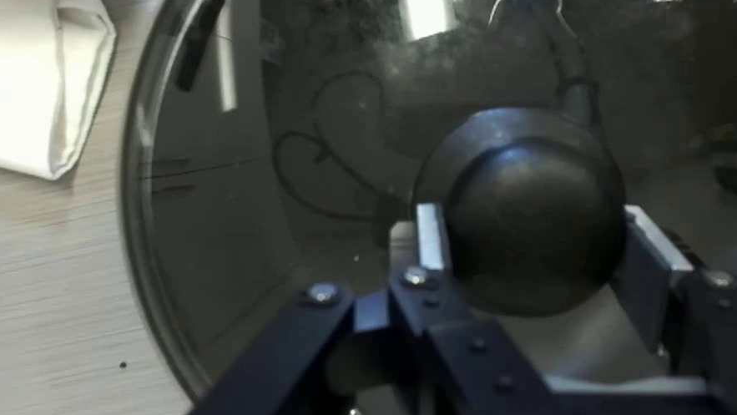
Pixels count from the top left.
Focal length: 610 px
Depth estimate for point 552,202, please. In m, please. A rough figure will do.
approx. 0.15 m
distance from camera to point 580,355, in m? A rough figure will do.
approx. 0.21 m
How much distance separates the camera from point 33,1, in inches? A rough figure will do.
approx. 12 in
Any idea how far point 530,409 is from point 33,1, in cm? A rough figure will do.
approx. 32 cm
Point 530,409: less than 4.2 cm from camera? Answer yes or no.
no
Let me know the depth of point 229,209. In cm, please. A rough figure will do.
approx. 22 cm
